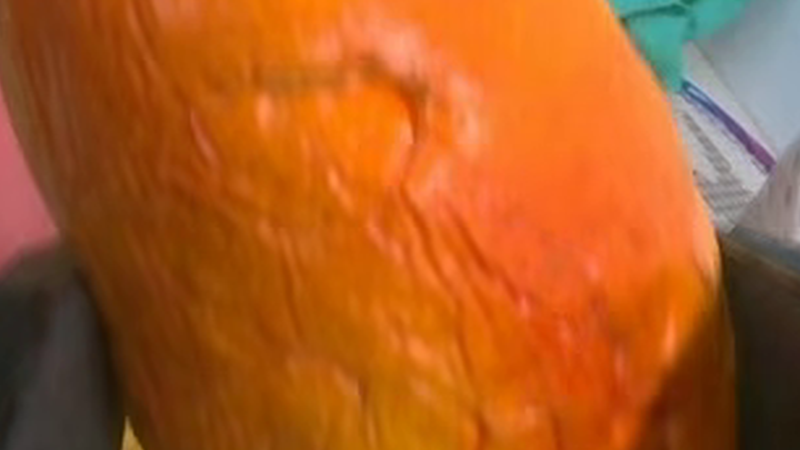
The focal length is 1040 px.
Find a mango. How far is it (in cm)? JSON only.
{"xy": [359, 268], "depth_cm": 7.3}
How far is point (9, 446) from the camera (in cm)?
6.4
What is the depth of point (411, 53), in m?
0.076
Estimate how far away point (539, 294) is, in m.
0.076
